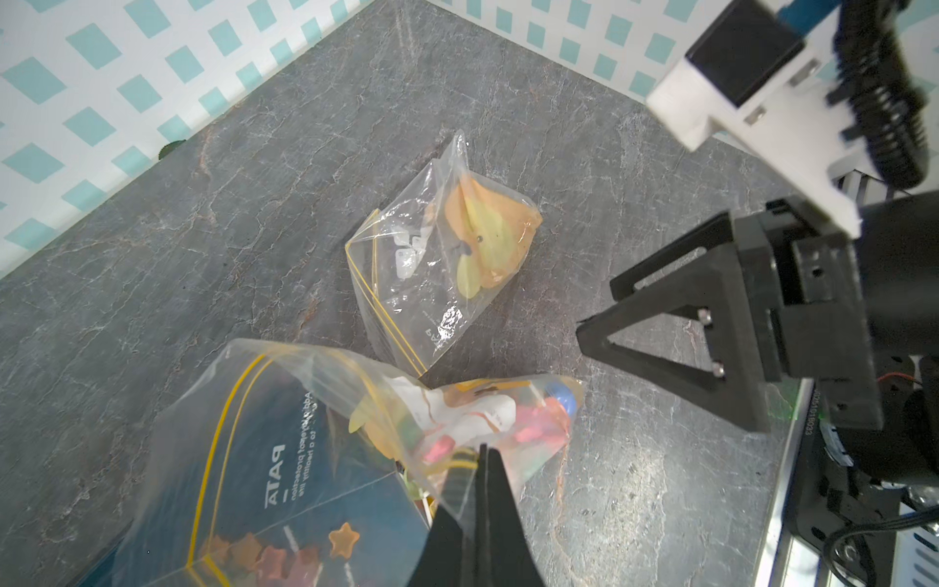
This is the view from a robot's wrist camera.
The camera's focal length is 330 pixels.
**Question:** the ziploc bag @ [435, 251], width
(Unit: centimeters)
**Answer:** About 19.7 centimeters across.

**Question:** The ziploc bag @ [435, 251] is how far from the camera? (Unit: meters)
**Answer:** I'd estimate 0.347 meters.

